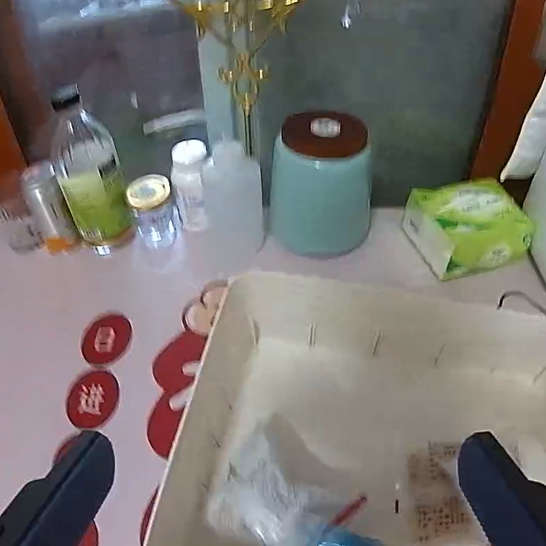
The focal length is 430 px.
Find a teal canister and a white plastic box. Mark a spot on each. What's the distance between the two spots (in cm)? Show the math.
Teal canister: at (320, 208), depth ≈ 41.8 cm
White plastic box: at (374, 374), depth ≈ 38.0 cm
Difference in the image plane ≈ 16.7 cm
Depth difference = 41.8 - 38.0 = 3.8 cm
Straight-line distance = √(difference in the image plane² + depth difference²) = √(16.7² + 3.8²) = 17.1 cm
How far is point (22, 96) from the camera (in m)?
0.402
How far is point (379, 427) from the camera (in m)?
0.350
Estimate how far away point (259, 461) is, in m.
0.292
